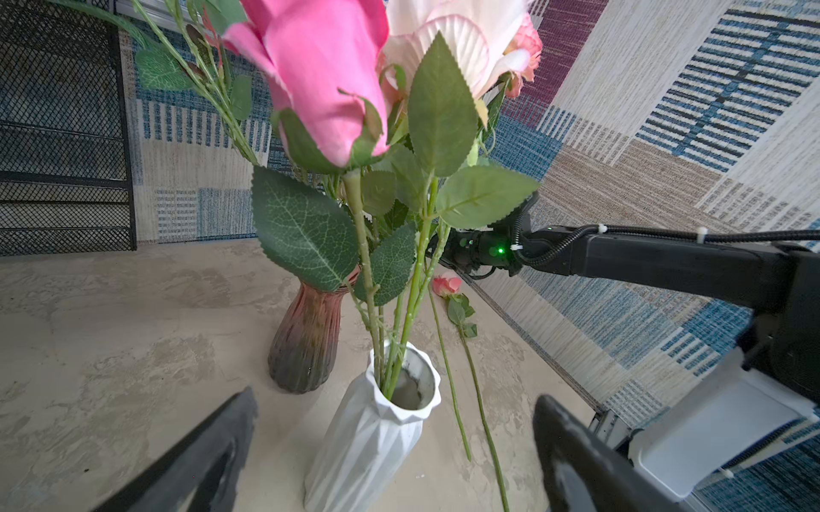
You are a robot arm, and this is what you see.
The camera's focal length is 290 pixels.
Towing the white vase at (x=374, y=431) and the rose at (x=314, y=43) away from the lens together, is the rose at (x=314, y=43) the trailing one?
yes
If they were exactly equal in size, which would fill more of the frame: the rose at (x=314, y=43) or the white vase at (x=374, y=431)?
the rose
